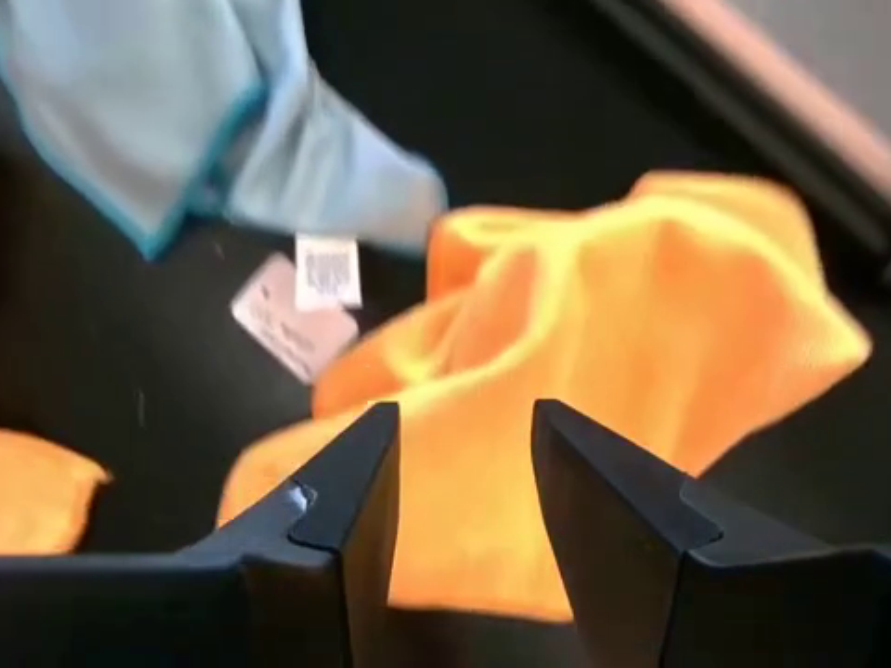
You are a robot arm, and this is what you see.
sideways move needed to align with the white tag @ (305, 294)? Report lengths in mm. left: 57 millimeters
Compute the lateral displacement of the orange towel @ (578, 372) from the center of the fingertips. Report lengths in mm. right: 42 millimeters
